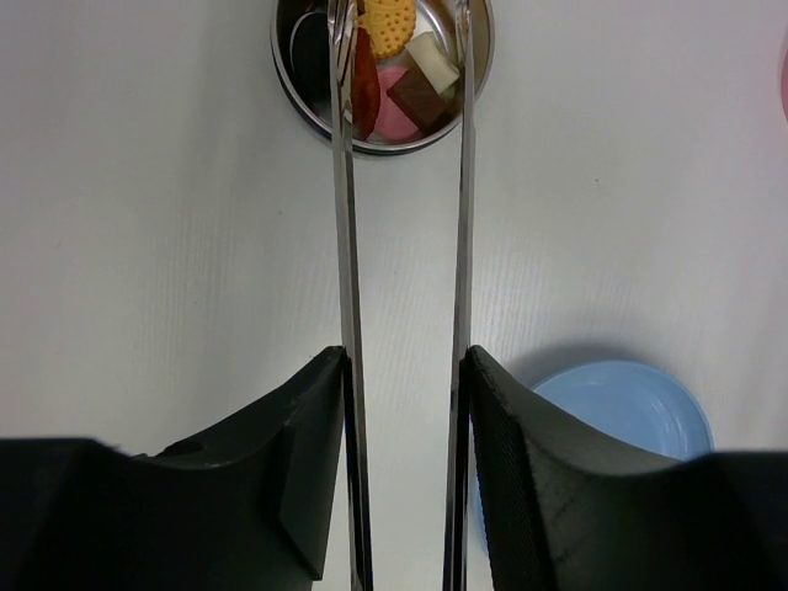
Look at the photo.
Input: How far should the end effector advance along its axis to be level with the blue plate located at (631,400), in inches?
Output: 3.9
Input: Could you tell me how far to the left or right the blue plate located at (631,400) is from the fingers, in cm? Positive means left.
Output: -18.0
